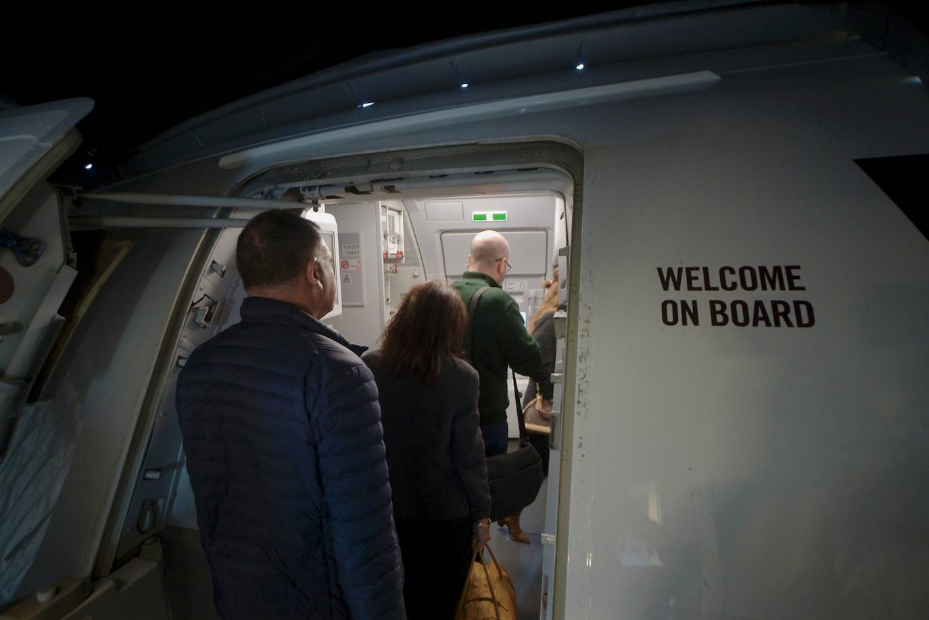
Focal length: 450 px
**real length of the black handbag? Roughly is fine.**
Roughly 1.0 metres

**Is the bag strap seen at 519,413 more than 0.05 metres wide, edge to edge?**
No

**What's the range from the camera to the bag strap seen at 519,413? Roughly is fine.**
Roughly 2.6 metres

